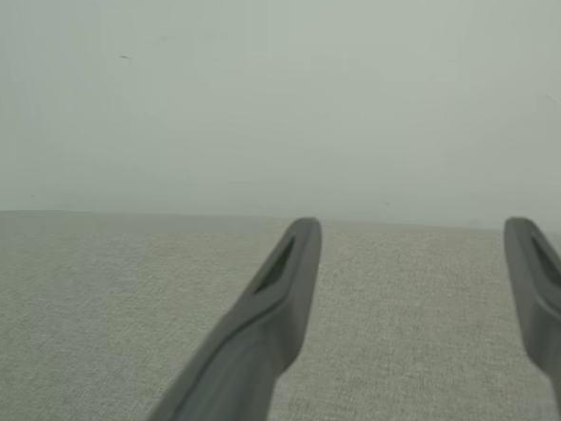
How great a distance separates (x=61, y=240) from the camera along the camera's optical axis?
0.548m

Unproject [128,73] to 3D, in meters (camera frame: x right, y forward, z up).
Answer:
(-0.216, 0.748, 0.201)

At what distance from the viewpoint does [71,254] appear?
0.507 m

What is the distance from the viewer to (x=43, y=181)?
90.9 cm

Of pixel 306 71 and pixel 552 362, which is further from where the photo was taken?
pixel 306 71

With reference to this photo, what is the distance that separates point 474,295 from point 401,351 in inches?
3.19

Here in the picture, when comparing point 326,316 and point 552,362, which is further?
point 326,316

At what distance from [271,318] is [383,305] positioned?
26.9 centimetres

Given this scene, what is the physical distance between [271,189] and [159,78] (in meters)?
0.224

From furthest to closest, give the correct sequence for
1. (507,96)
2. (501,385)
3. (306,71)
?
1. (306,71)
2. (507,96)
3. (501,385)

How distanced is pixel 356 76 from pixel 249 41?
0.153 m

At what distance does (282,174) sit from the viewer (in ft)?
2.345

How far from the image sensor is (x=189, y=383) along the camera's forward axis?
0.243ft

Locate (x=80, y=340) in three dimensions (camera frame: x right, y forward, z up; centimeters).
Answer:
(-13.5, 36.6, -9.0)

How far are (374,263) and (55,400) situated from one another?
23.6 cm

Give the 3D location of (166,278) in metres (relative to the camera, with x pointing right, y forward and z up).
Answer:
(-0.092, 0.429, -0.057)

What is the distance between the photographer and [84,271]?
46.4 centimetres

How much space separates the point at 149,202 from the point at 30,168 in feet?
0.743

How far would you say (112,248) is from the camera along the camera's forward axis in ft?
1.662

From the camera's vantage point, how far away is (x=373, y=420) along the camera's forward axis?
0.813 ft

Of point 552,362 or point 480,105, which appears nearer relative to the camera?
point 552,362

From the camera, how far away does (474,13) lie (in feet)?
1.703

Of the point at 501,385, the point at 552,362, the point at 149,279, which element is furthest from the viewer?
the point at 149,279
